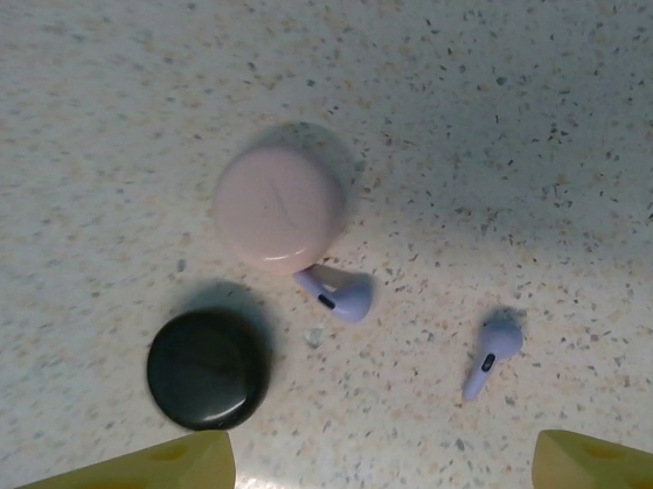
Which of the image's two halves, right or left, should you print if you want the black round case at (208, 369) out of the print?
Right.
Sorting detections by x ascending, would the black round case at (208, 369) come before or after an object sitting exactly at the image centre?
Before.
